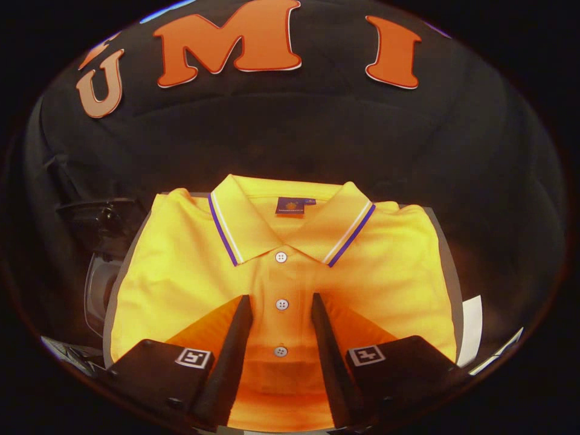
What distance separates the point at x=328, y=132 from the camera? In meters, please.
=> approx. 0.500 metres
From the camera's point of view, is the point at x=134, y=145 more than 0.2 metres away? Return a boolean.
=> true
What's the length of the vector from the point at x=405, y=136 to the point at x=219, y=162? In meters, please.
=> approx. 0.608 metres
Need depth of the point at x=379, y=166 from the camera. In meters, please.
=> approx. 0.591 metres
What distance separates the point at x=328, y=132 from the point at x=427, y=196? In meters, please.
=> approx. 0.542 metres
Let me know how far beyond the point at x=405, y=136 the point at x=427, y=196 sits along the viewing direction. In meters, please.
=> approx. 0.202 metres
